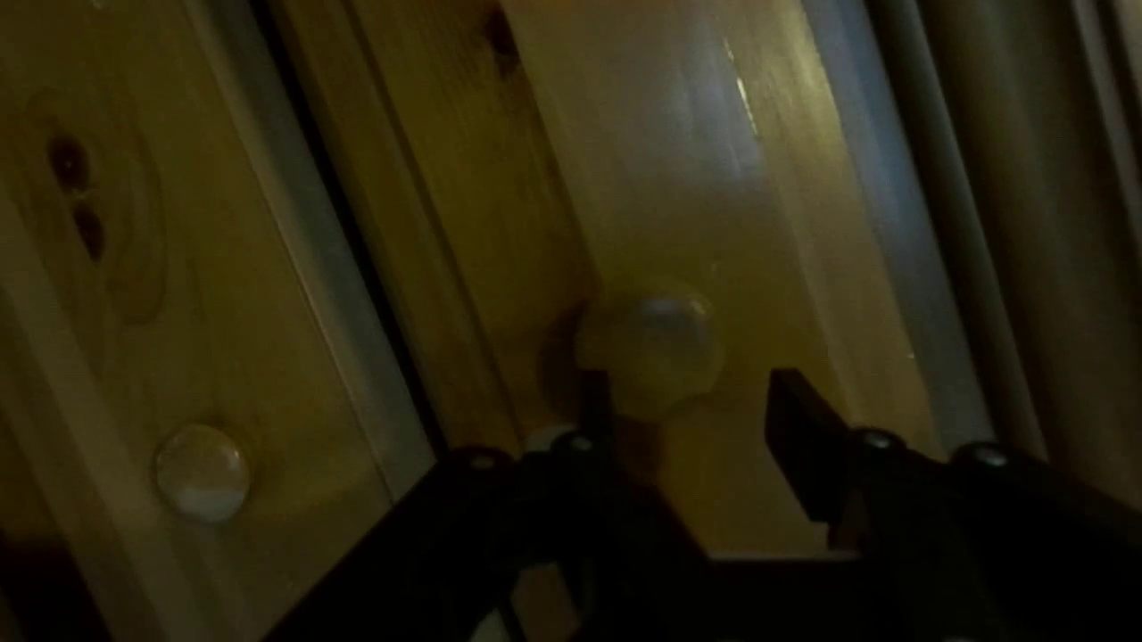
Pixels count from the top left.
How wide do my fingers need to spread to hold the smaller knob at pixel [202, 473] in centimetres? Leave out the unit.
4.5
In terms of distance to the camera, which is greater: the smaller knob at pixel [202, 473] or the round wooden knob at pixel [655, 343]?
smaller knob
